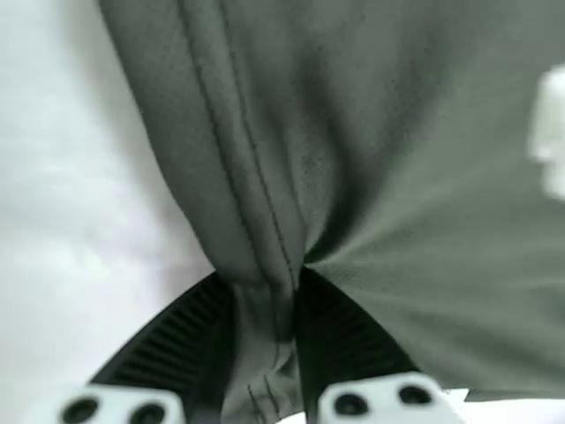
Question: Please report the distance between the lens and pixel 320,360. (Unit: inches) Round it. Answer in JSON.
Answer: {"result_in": 3}

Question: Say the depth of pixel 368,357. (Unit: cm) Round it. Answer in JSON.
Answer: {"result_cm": 9}

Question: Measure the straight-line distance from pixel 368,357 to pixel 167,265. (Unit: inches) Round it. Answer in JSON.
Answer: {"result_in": 2}

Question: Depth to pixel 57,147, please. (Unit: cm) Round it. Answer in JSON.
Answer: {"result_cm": 8}

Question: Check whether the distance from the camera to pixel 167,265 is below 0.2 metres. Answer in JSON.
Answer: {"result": true}

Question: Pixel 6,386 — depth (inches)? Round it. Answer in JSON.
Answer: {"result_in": 5}

